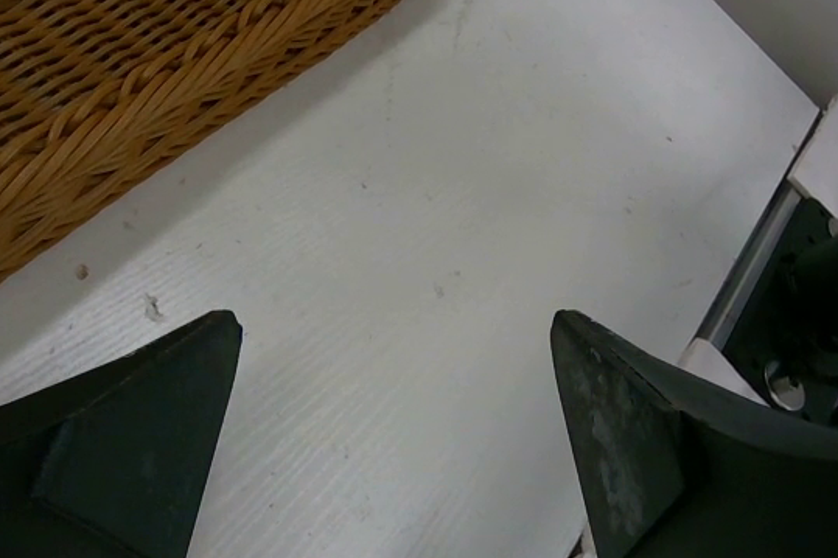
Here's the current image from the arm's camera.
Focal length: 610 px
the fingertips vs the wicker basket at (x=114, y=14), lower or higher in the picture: Lower
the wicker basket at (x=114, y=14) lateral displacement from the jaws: Left: 12.3 centimeters
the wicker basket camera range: 25.9 centimeters
